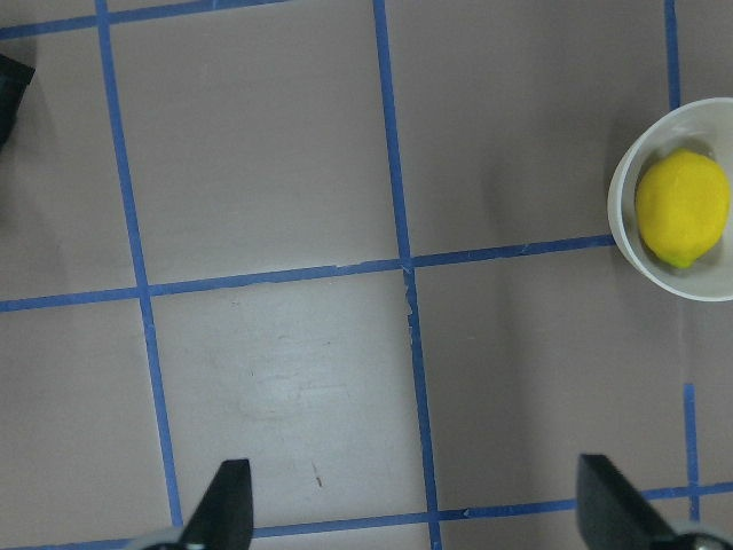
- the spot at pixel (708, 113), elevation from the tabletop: 5 cm
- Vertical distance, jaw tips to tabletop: 32 cm
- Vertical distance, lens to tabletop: 48 cm
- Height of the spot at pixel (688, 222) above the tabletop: 6 cm
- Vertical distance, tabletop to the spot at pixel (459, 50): 0 cm
